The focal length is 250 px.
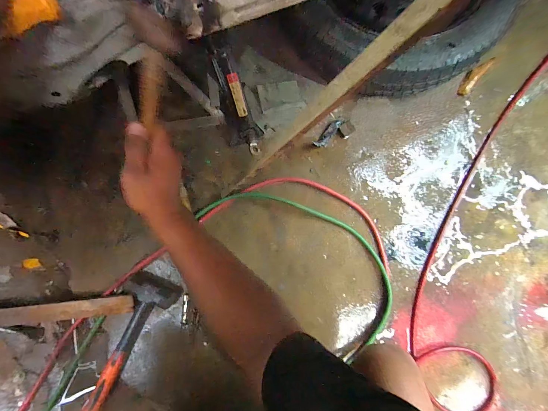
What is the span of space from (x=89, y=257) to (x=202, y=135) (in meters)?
0.457

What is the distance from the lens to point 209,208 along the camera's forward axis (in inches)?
27.32

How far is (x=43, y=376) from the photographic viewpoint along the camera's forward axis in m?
0.640

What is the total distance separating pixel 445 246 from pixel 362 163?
315 mm

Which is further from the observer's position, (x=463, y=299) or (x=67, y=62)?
(x=463, y=299)

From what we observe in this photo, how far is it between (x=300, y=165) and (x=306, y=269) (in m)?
0.292

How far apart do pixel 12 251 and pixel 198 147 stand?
22.59 inches

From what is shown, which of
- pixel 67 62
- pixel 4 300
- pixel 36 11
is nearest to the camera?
pixel 36 11

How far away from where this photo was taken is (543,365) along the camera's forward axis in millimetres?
677

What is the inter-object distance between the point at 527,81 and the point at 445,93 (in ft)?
0.695

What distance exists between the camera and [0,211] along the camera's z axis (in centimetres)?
68.2

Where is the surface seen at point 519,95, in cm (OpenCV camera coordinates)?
(67.2, -30.2, 68.5)

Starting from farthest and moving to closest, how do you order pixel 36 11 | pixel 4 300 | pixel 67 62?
pixel 4 300 > pixel 67 62 > pixel 36 11

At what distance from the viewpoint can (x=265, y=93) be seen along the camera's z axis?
72.4 centimetres

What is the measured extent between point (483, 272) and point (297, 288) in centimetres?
50.9

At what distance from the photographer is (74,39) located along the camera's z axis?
0.241m

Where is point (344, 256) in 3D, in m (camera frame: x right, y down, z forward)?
(0.197, 0.140, 0.693)

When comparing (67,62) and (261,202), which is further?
(261,202)

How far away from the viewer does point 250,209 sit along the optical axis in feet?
2.264

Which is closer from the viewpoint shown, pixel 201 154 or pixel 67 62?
pixel 67 62

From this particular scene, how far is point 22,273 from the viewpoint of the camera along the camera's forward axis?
0.679 meters

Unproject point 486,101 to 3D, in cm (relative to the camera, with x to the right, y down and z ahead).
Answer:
(61.6, -30.0, 72.4)

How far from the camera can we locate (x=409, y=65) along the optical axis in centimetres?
60.1
